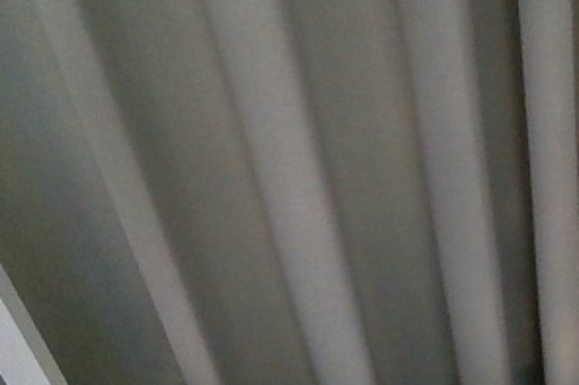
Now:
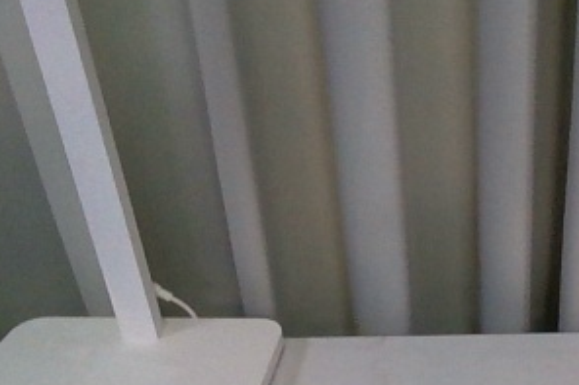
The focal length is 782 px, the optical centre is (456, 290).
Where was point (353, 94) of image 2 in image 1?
[276, 173]
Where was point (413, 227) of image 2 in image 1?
[370, 302]
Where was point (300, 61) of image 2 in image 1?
[215, 137]
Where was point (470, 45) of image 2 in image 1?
[406, 102]
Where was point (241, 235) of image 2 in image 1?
[177, 334]
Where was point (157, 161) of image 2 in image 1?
[75, 259]
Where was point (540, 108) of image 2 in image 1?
[494, 165]
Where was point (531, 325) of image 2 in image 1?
out of view
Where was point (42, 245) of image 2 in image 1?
out of view
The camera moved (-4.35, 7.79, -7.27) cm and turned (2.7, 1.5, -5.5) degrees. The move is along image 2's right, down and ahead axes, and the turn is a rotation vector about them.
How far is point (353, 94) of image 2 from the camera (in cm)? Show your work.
Match in image 1: (276, 173)
Lens distortion: small
Without the rotation = (276, 173) rotated by (-2.7, -1.5, 5.5) degrees = (266, 192)
Parallax in y = 192 − 94 = 98 px
Pixels from centre = 192 − 290 = -98 px
Depth = (focal length × move down − pixels from centre × move ahead) / parallax = (782 × 7.79 − (-98) × (-7.27)) / 98 = (6091.78 − 712.46) / 98 = 5379.32 / 98 = 54.9 cm
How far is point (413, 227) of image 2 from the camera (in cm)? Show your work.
Match in image 1: (370, 302)
Lens distortion: small
Without the rotation = (370, 302) rotated by (-2.7, -1.5, 5.5) degrees = (347, 330)
Parallax in y = 330 − 227 = 103 px
Pixels from centre = 330 − 290 = 40 px
Depth = (focal length × move down − pixels from centre × move ahead) / parallax = (782 × 7.79 − 40 × (-7.27)) / 103 = (6091.78 − (-290.8)) / 103 = 6382.58 / 103 = 62.0 cm
